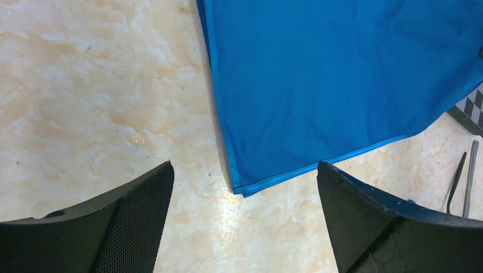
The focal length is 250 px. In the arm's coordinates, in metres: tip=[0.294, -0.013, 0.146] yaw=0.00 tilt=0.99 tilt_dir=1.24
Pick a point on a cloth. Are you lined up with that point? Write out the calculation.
Cloth: pixel (339, 73)
Going straight down, the gripper lands at: (190, 158)
Gap right in the image ≈ 0.220 m
Gap up in the image ≈ 0.123 m
Image right, in the arm's axes = (cos(yaw), sin(yaw)) = (cos(0.00), sin(0.00)) = (1.000, 0.000)
Image up, in the arm's axes = (-sin(yaw), cos(yaw)) = (0.000, 1.000)
Move = gap right × image right + gap up × image up = 0.220 × (1.000, 0.000) + 0.123 × (0.000, 1.000) = (0.220, 0.123) m
New position = tip + move = (0.294, -0.013) + (0.220, 0.123) = (0.514, 0.110) m
Distance to move = √(0.220² + 0.123²) = 0.252 m
Lined up (within 0.02 m)? 0.252 ≥ 0.02, so no
